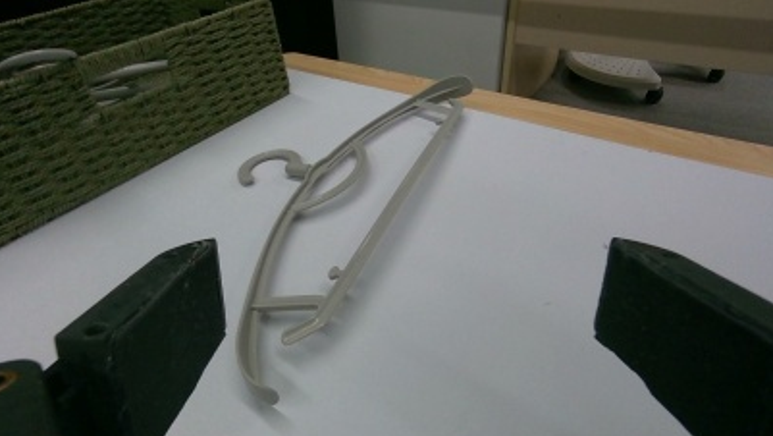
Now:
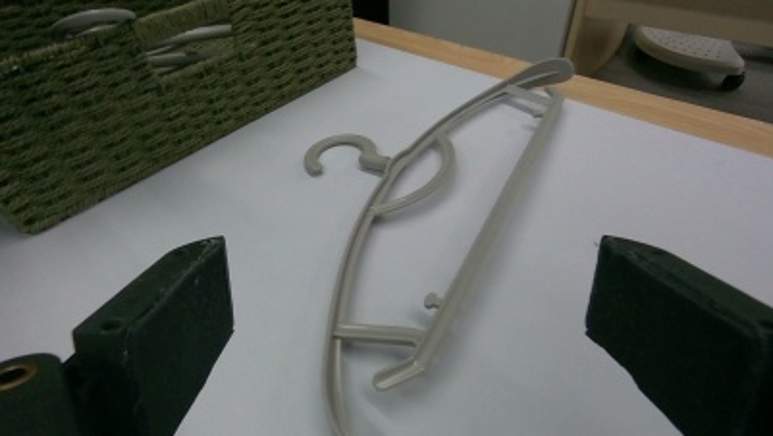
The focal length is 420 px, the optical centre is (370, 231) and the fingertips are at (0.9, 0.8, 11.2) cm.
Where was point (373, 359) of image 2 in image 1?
[285, 325]
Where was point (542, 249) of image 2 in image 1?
[437, 229]
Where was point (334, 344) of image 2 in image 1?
[251, 314]
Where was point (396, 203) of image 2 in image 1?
[312, 201]
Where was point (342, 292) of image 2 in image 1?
[261, 274]
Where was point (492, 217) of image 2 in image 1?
[390, 204]
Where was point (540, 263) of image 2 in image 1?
[434, 240]
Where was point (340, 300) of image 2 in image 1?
[259, 280]
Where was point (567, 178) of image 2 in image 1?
[463, 172]
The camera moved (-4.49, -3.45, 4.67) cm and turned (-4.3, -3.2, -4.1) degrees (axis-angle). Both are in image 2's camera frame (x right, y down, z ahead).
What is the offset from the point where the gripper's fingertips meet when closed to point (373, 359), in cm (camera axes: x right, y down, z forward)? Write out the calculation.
In image 1: (285, 325)
Lens distortion: small
Without the rotation = (285, 325) rotated by (4.3, 3.2, 4.1) degrees = (305, 286)
Shift in y = 286 - 359 = -73 px
Pixels from centre = 286 - 231 = 55 px
Depth = (focal length × move down - pixels from centre × move ahead) / shift = (420 × (-3.45) - 55 × 4.67) / (-73) = (-1449 - 256.85) / (-73) = -1705.85 / (-73) = 23.4 cm
Right of the camera = (x - centre x) × depth / focal length = (373 - 370) × 23.4 / 420 = 0.2 cm
Down from the camera = (y - centre y) × depth / focal length = (359 - 231) × 23.4 / 420 = 7.1 cm
Offset = (right, down, depth) - fingertips = (0.2, 7.1, 23.4) - (0.9, 0.8, 11.2) = (-0.7, 6.3, 12.2) cm
Would the fingertips close on that exact spot? no
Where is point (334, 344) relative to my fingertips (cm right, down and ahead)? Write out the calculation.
In image 1: (251, 314)
Lens distortion: small
Without the rotation = (251, 314) rotated by (4.3, 3.2, 4.1) degrees = (273, 273)
Shift in y = 273 - 344 = -71 px
Pixels from centre = 273 - 231 = 42 px
Depth = (focal length × move down - pixels from centre × move ahead) / shift = (420 × (-3.45) - 42 × 4.67) / (-71) = (-1449 - 196.14) / (-71) = -1645.14 / (-71) = 23.2 cm
Right of the camera = (x - centre x) × depth / focal length = (334 - 370) × 23.2 / 420 = -2.0 cm
Down from the camera = (y - centre y) × depth / focal length = (344 - 231) × 23.2 / 420 = 6.2 cm
Offset = (right, down, depth) - fingertips = (-2.0, 6.2, 23.2) - (0.9, 0.8, 11.2) = (-2.9, 5.4, 12.0) cm
Would the fingertips close on that exact spot? no
